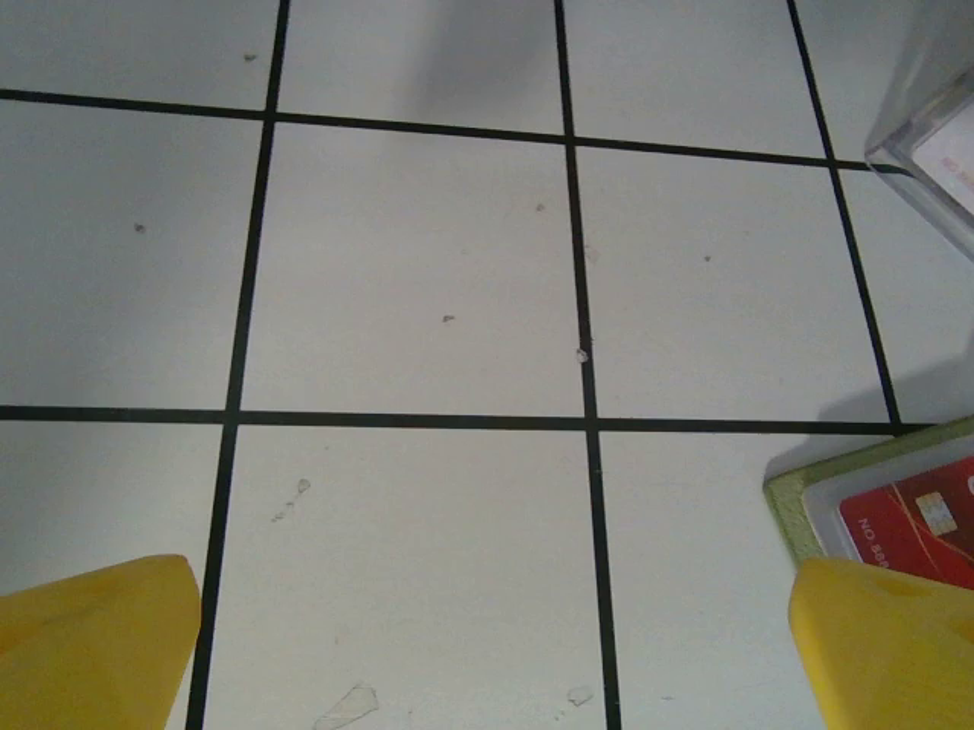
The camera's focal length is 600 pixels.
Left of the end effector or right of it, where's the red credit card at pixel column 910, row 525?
Right.
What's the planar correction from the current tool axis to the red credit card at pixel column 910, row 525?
Right by 0.116m, down by 0.040m.
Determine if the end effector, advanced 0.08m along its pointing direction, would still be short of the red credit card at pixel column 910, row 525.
No.
